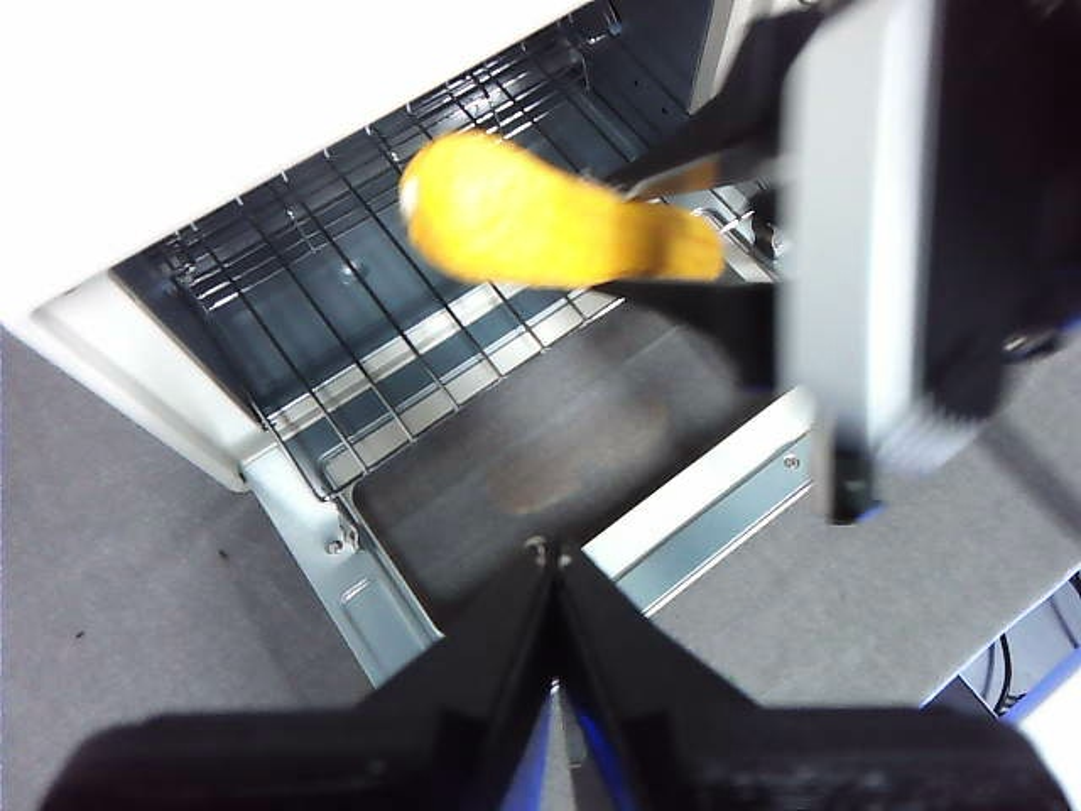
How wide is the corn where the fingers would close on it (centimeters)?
3.0 centimetres

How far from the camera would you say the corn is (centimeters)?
18.6 centimetres

